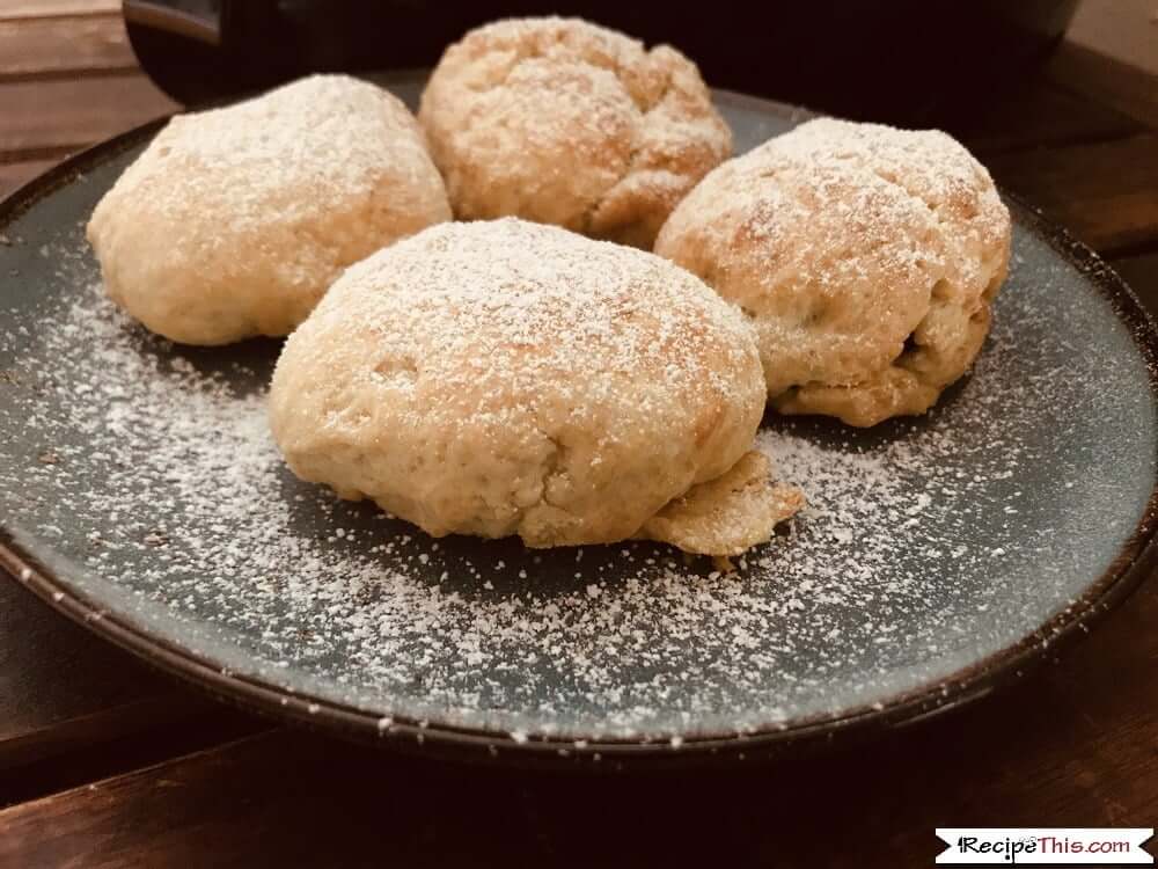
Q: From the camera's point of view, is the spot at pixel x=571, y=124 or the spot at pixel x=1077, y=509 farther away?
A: the spot at pixel x=571, y=124
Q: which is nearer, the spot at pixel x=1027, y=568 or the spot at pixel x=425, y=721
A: the spot at pixel x=425, y=721
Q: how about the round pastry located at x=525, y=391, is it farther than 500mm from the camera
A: no
